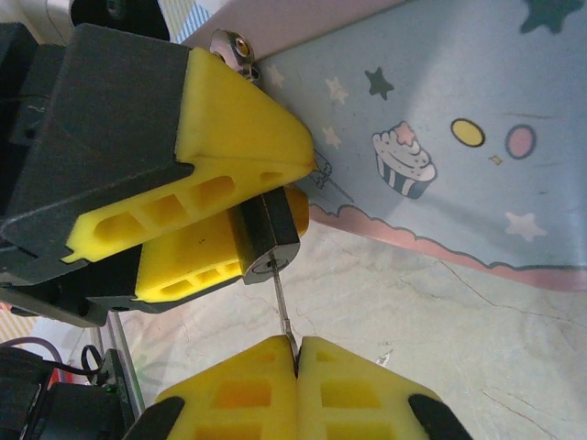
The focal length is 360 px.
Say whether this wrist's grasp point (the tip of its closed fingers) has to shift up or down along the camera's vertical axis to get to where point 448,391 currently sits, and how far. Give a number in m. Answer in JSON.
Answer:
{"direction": "down", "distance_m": 0.031}

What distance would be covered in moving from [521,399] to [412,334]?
0.152 ft

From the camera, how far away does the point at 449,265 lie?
15.7cm

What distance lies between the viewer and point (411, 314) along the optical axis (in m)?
0.16

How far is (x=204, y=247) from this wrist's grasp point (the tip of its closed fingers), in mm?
47

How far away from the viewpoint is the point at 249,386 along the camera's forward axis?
0.07 metres

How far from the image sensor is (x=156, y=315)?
400 mm

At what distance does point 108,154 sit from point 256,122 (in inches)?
1.34

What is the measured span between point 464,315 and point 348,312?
2.43 inches

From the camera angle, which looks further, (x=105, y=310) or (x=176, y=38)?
(x=176, y=38)

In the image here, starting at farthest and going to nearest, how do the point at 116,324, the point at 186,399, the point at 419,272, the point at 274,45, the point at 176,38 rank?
1. the point at 176,38
2. the point at 116,324
3. the point at 419,272
4. the point at 274,45
5. the point at 186,399

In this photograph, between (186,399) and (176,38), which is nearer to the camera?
(186,399)

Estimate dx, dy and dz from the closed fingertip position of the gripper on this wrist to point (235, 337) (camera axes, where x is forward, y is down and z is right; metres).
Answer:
(0.170, 0.050, -0.041)

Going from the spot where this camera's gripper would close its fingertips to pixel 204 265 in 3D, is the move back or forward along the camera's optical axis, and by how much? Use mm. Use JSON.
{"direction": "forward", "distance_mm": 24}

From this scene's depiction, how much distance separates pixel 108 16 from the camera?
13.6cm

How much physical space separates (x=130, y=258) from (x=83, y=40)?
66mm

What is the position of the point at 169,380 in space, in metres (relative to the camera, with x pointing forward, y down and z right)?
(0.316, 0.141, -0.106)

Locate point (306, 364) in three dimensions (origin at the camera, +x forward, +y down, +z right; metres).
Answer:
(0.075, 0.030, 0.004)

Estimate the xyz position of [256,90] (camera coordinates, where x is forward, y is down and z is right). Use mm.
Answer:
(92, -34, -8)

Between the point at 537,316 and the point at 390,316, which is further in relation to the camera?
the point at 390,316

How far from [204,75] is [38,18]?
93 mm

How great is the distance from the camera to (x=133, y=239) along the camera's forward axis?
0.09 metres

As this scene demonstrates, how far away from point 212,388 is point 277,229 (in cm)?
4.3

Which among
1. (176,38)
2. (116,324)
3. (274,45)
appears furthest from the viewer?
(176,38)

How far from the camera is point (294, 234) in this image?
9.8 cm

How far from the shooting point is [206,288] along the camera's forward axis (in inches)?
5.26

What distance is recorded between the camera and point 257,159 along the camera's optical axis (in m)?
0.08
